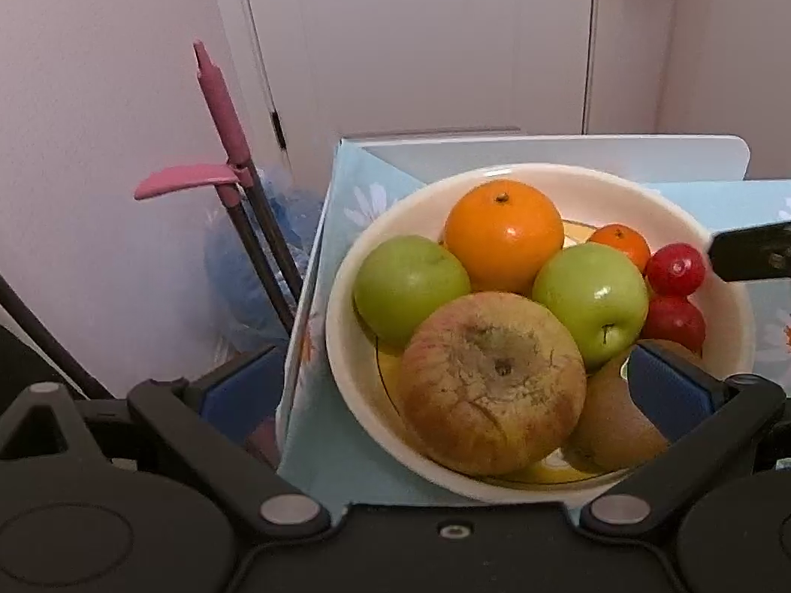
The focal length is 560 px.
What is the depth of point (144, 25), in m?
0.84
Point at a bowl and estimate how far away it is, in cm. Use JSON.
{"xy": [589, 198], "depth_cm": 32.3}
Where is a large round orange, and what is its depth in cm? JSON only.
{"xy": [505, 228], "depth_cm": 27.0}
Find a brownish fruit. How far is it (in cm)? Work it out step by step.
Pixel: (493, 381)
Edge pixels: (406, 425), (574, 341)
Size in the image = √((574 − 406)² + (425 − 341)²) = 188 px
Actual size ≈ 7.0 cm
Depth = focal length × actual size / size in the image = 560 × 7.0 / 188 = 20.9 cm
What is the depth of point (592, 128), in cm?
137.4
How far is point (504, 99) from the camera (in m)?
1.32
